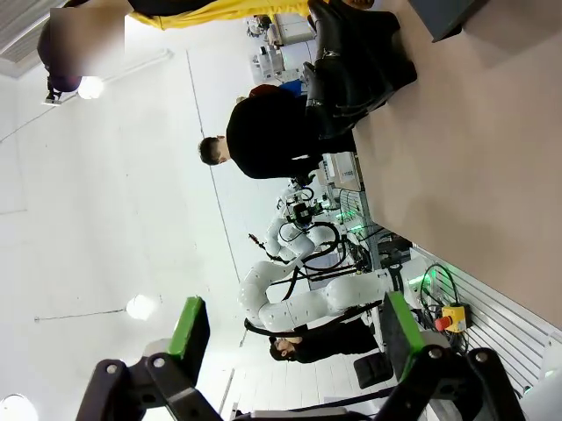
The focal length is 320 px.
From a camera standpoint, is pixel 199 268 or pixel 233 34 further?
pixel 199 268

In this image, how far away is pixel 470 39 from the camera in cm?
33.9

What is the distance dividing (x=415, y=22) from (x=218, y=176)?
180.06 inches

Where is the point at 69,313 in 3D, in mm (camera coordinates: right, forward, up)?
(-3714, 4551, -1713)

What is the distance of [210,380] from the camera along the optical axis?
416.6 centimetres

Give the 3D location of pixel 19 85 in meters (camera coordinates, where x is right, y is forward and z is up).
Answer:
(-4.643, 3.923, 2.311)

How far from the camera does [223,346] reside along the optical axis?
16.817 ft

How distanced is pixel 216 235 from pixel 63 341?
348.5 centimetres

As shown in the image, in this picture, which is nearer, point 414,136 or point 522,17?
point 522,17

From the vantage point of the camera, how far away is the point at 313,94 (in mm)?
991

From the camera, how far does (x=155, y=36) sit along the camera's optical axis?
422.2cm

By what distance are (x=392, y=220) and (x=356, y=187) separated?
124.8 cm

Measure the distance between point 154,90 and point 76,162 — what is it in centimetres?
173.2

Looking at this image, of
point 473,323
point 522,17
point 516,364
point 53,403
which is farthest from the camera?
point 53,403

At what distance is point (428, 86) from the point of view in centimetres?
51.7

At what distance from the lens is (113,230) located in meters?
4.63

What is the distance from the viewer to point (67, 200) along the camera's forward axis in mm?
4421

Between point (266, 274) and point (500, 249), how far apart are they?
993mm

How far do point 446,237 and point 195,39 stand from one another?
4.90 meters

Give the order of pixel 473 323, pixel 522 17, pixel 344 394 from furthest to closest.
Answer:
1. pixel 344 394
2. pixel 473 323
3. pixel 522 17

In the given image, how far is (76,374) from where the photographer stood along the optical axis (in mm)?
4461

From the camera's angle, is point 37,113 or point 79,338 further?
point 79,338

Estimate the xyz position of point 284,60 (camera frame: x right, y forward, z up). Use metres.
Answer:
(0.029, 3.874, 2.054)
